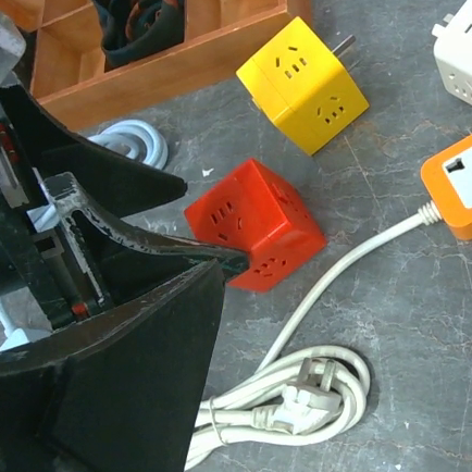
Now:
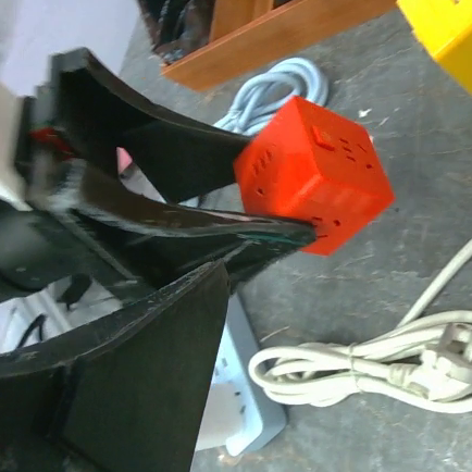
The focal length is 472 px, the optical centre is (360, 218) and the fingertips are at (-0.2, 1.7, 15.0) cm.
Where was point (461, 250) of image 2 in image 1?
[310, 291]
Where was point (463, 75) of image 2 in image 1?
[299, 137]
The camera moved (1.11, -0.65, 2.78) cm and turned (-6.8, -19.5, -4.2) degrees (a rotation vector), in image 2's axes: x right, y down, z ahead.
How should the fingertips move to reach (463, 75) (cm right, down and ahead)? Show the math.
In image 1: (299, 137)
Lens distortion: small
With the camera's turn undone = (299, 137) rotated by (6.8, 19.5, 4.2) degrees = (471, 77)
Disparity in x = 471 − 463 = 8 px, too small to triangulate
Estimated depth ≈ 28.5 cm
Right of the camera = (x − centre x) × depth ÷ focal length = (463 − 360) × 28.5 ÷ 472 = 6.2 cm
Down from the camera = (y − centre y) × depth ÷ focal length = (75 − 218) × 28.5 ÷ 472 = -8.6 cm
Offset = (right, down, depth) − fingertips = (6.2, -8.6, 28.5) − (-0.2, 1.7, 15.0) = (6.4, -10.3, 13.5) cm
Would closing now pinch that exact spot? no
